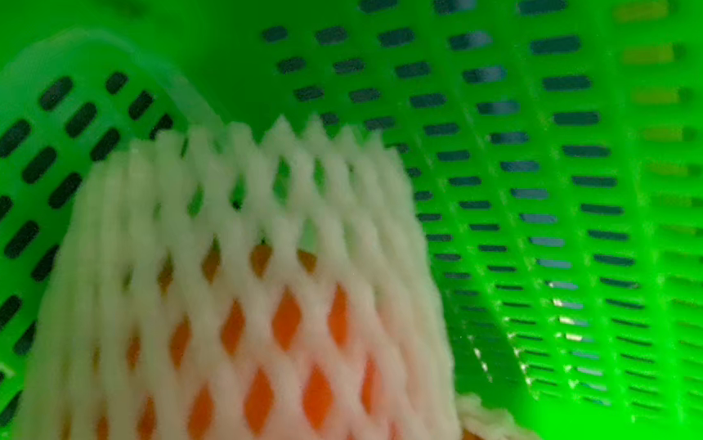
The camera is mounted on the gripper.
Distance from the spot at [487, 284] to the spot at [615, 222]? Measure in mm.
The distance of the spot at [615, 222] from the spot at [487, 284] is about 38 mm.
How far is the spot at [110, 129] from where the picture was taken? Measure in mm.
The spot at [110, 129] lies at roughly 102 mm from the camera.
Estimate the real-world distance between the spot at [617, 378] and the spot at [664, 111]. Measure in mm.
In the real scene, the spot at [617, 378] and the spot at [664, 111] are separated by 83 mm, point to point.
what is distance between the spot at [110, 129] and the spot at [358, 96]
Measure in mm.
Going straight from the spot at [110, 129] to the spot at [358, 96] covers 50 mm.
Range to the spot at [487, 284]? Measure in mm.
The distance between the lens and the spot at [487, 284] is 144 mm.
